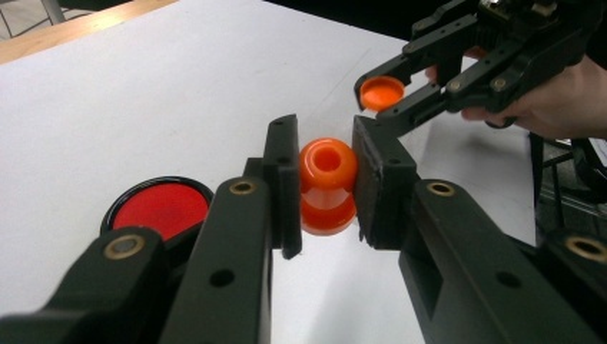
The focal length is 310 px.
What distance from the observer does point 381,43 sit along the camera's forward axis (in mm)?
429

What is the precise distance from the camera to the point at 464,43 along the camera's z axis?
20.6cm

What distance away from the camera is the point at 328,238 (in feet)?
0.673

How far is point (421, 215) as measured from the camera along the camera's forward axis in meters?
0.072

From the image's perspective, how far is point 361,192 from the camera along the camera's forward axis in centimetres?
9.8

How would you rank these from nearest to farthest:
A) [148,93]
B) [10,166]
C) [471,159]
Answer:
[10,166] → [471,159] → [148,93]

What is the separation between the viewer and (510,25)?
182 mm

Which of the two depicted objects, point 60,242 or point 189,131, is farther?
point 189,131

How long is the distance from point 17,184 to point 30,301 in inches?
3.67

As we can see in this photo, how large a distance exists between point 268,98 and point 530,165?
25.2cm

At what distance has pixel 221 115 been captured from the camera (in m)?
0.285

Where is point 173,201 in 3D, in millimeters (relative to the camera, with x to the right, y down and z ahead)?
(-83, 19, 199)

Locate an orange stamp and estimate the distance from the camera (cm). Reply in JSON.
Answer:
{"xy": [327, 184], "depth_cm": 10.0}

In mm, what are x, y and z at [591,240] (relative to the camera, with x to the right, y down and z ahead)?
(58, 14, 62)

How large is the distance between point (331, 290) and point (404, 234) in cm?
11.0

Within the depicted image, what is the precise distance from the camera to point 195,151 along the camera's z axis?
249mm

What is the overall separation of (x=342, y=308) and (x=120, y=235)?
142 mm

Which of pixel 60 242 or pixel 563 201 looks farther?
pixel 563 201
